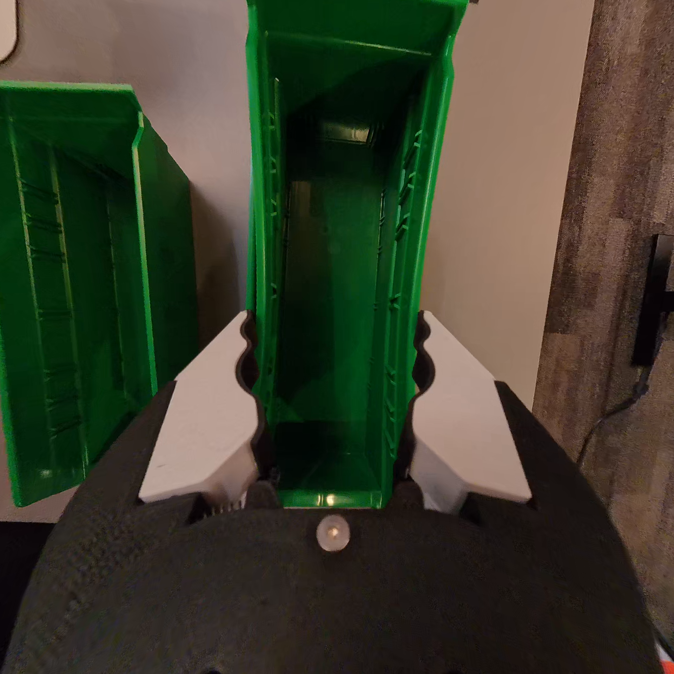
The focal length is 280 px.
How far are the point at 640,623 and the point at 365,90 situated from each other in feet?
0.82

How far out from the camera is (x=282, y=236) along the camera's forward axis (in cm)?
21.1

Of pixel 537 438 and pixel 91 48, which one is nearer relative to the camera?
pixel 537 438

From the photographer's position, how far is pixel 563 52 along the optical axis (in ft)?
0.94

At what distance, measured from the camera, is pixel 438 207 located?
0.30 metres

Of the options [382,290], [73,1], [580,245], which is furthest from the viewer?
[580,245]

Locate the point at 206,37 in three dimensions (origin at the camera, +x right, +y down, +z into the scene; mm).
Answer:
(-124, -284, 268)

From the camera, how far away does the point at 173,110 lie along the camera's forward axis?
0.897ft

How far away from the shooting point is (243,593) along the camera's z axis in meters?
0.04

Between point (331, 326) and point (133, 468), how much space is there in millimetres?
187

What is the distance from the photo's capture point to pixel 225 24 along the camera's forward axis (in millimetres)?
268

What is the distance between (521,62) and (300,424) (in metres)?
0.41

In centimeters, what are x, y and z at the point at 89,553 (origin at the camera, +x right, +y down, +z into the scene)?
(-4.4, 3.8, 5.0)

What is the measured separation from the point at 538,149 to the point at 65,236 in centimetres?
45.2

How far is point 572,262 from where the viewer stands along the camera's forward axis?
3.899 ft

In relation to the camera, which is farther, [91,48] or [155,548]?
[91,48]

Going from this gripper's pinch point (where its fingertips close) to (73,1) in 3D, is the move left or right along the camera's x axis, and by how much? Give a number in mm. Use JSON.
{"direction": "left", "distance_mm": 242}

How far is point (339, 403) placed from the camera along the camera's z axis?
0.804 feet

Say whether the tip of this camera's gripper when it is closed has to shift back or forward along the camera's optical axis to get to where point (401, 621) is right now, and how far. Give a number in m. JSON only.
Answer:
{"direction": "back", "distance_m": 0.112}

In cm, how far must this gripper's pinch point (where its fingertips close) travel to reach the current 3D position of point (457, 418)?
9.1

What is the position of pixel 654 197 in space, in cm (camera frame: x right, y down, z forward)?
(132.2, -58.3, 117.8)

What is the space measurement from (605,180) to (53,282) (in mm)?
1726

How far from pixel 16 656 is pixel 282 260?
20.3 centimetres

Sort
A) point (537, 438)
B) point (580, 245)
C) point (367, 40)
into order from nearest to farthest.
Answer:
point (537, 438)
point (367, 40)
point (580, 245)

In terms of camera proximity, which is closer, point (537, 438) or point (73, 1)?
point (537, 438)

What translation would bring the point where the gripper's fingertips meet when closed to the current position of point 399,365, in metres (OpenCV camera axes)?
(0.037, 0.032, 0.018)

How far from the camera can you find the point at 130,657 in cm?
3.7
